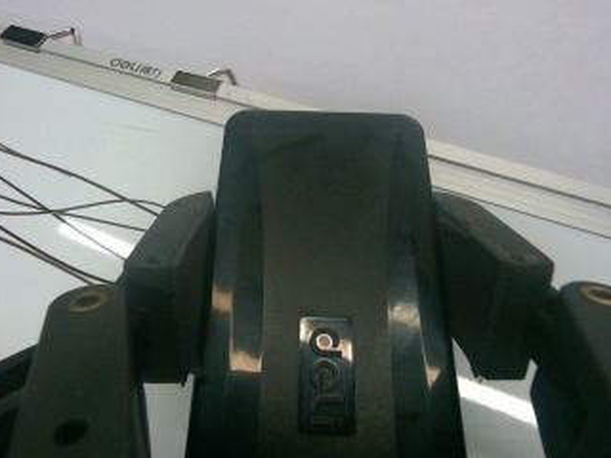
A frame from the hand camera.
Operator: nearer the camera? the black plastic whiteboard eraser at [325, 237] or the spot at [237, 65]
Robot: black plastic whiteboard eraser at [325, 237]
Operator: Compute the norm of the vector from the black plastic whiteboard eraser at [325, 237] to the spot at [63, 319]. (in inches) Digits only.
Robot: 1.9
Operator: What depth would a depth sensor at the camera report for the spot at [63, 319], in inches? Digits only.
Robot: 2.4
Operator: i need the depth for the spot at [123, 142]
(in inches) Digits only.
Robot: 5.8
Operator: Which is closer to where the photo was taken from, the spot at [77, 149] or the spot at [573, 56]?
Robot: spot at [77, 149]
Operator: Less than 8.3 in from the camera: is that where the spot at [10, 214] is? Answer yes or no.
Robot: Yes
